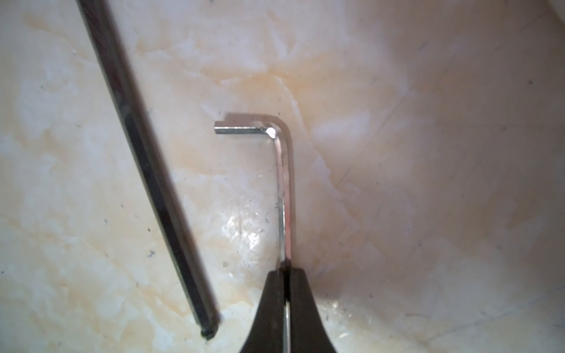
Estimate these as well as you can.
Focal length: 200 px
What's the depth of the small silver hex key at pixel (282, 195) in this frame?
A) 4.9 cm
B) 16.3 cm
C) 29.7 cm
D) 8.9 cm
D
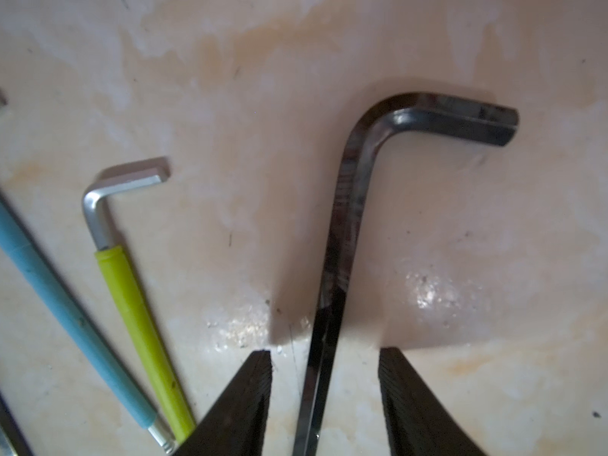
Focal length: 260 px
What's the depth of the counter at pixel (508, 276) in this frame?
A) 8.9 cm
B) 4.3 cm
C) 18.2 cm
A
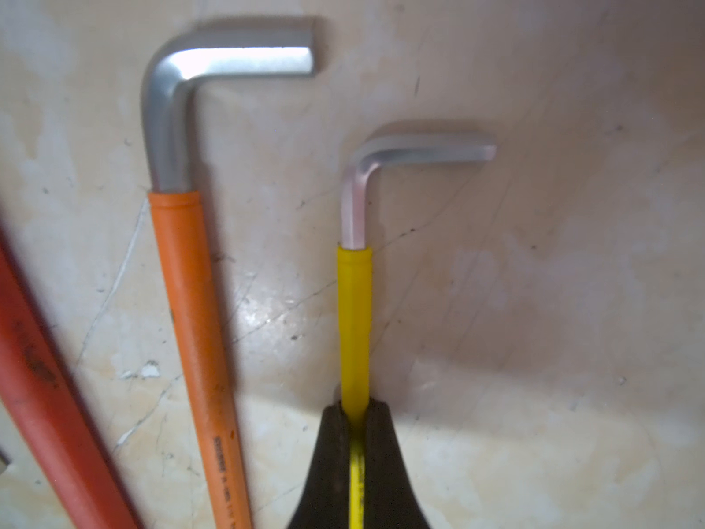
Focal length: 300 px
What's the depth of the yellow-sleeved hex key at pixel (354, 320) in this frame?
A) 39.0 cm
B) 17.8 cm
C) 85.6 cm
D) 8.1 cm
D
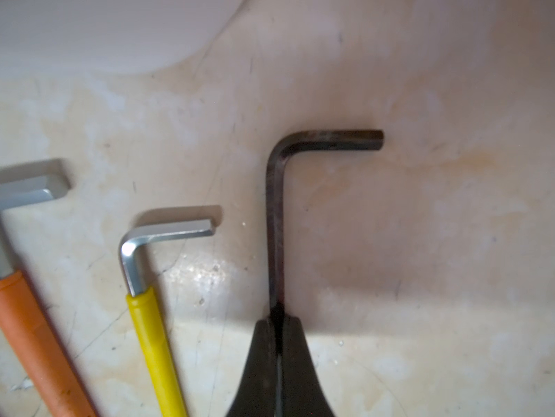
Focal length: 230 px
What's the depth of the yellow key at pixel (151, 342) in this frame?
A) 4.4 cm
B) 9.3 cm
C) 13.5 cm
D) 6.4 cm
B
